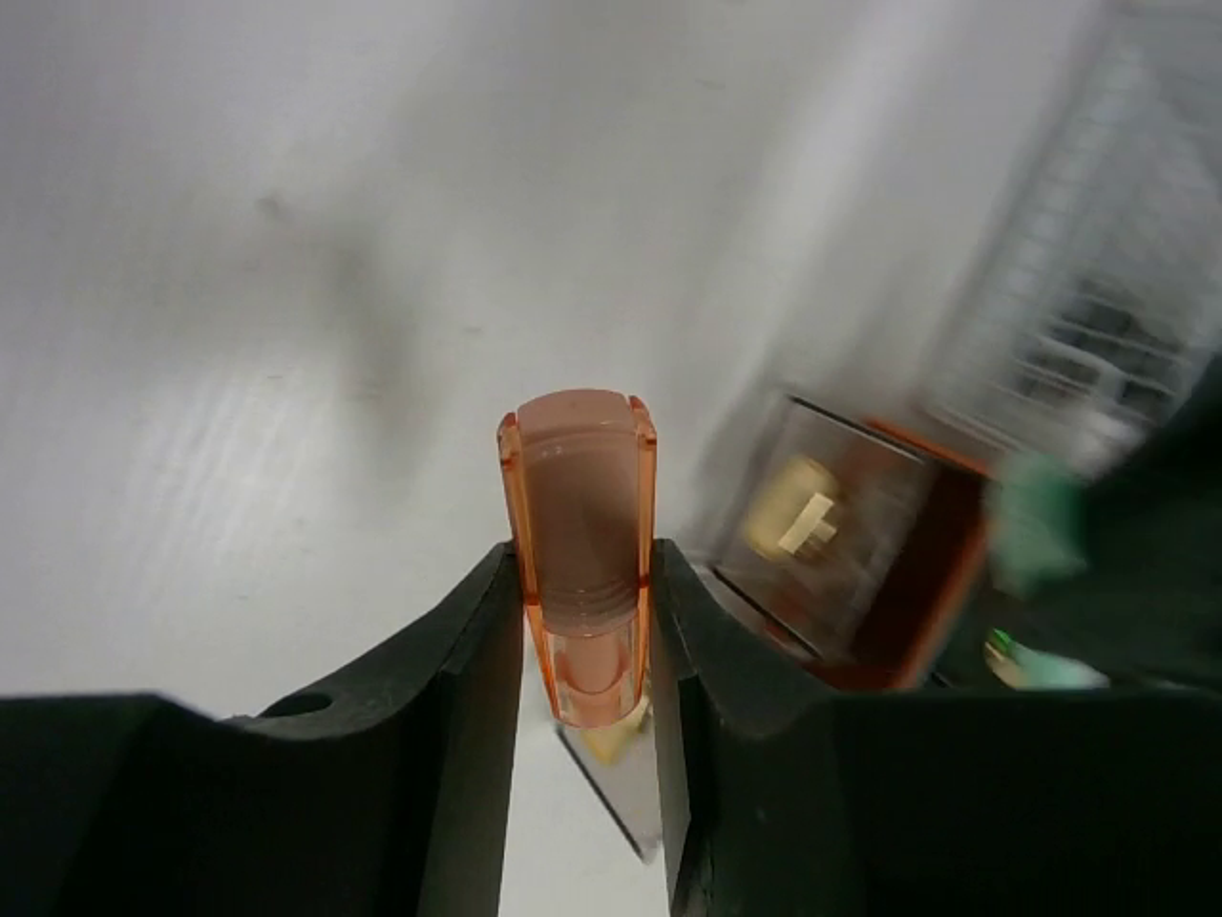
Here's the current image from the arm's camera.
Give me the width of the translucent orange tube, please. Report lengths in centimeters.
About 2.4 centimetres
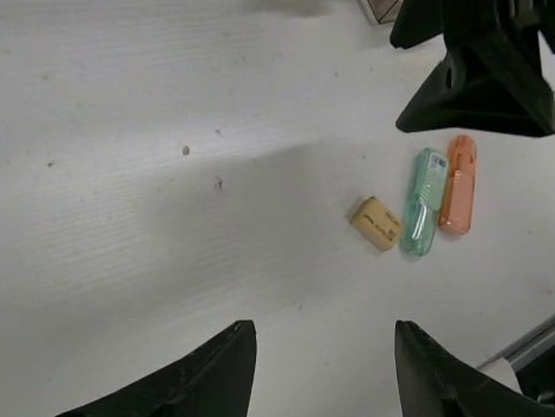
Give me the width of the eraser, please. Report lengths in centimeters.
About 2.5 centimetres
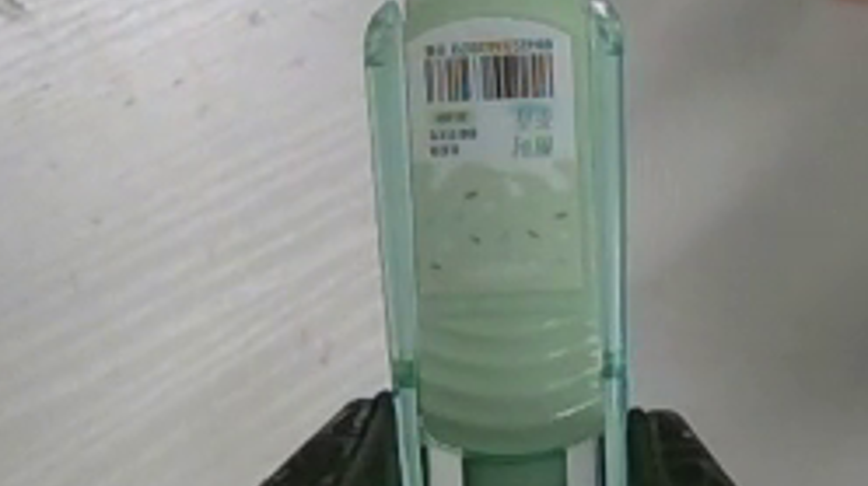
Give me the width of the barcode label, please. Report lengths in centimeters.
About 1.6 centimetres
